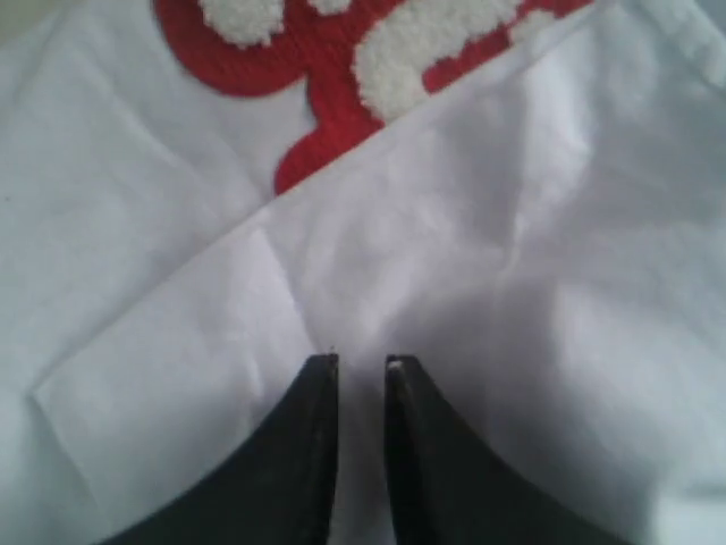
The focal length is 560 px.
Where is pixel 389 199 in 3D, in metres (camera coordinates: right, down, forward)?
(0.007, -0.011, 0.132)

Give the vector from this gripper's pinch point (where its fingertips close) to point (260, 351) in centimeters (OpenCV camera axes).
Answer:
(-2.5, -0.8, 1.1)

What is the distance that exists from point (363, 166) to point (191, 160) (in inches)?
1.67

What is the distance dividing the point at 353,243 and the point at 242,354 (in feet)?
0.12

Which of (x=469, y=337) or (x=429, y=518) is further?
(x=469, y=337)

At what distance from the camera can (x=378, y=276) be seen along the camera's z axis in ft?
0.43

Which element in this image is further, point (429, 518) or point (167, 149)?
point (167, 149)

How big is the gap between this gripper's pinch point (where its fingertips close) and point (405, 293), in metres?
0.03

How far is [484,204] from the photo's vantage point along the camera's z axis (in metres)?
0.13

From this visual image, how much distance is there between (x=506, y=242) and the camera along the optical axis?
5.09 inches

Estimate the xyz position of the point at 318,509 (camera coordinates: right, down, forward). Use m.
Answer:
(-0.006, 0.039, 0.084)

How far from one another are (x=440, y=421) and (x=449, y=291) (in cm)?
4.9

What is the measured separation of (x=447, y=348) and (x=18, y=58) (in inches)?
5.18

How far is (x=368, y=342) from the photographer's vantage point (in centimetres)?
13.2

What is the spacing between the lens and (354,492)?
0.13 metres

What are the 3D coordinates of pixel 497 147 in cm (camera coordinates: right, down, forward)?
(3.2, -2.3, 13.0)

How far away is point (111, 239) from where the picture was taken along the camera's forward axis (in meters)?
0.14

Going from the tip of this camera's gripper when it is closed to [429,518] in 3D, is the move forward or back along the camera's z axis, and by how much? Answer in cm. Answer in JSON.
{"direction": "back", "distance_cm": 5.4}

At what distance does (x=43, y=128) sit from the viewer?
13.5 centimetres

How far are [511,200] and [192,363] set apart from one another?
83 millimetres

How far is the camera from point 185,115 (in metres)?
0.14

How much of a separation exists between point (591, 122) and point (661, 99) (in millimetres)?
15

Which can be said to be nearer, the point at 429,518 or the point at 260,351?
the point at 429,518

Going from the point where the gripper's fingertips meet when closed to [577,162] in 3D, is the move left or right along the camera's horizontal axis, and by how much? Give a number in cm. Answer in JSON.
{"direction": "right", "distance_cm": 4.8}

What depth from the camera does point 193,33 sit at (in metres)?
0.13
